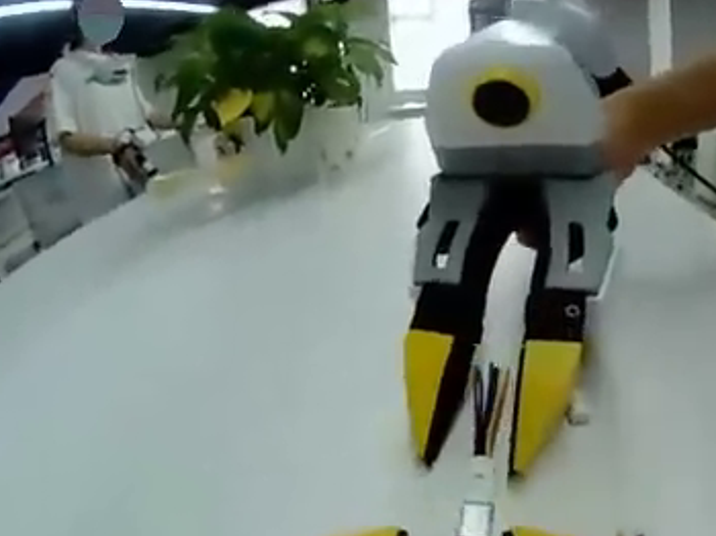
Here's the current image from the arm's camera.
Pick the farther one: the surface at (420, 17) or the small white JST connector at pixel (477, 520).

The surface at (420, 17)

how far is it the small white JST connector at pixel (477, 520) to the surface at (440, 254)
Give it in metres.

About 0.109 m

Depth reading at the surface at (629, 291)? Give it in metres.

About 0.233 m

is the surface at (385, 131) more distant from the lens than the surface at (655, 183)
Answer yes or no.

Yes

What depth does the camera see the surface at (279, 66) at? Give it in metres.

About 0.578 m

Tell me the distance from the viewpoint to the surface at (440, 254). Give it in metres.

About 0.183 m

